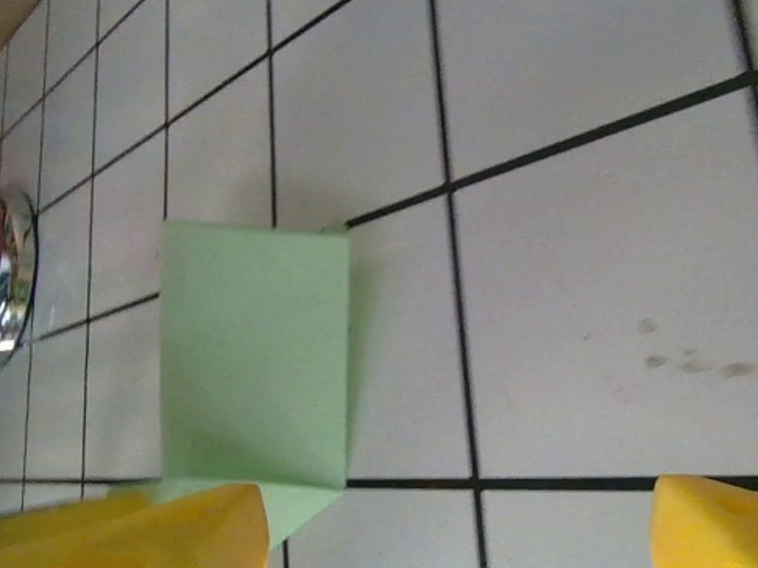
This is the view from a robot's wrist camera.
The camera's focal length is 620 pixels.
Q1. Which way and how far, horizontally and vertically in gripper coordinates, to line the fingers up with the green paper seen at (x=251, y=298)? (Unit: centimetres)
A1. Move the gripper 7.5 centimetres left and 3.7 centimetres down.

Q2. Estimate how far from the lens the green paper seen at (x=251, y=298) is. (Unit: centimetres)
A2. I'd say 23.5 centimetres.

